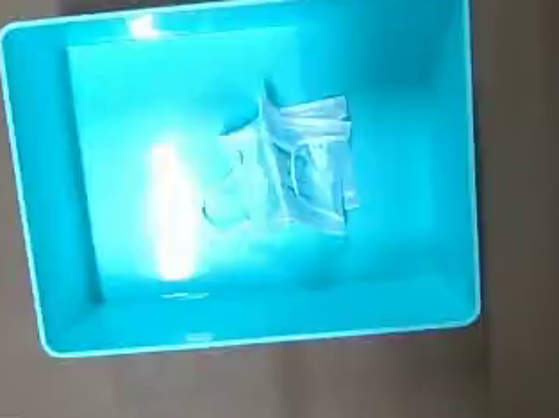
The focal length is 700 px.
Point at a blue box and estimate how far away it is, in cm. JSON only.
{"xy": [120, 100], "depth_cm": 57.9}
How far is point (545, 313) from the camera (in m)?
0.601
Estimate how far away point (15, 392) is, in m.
0.622
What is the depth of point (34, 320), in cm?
61.1
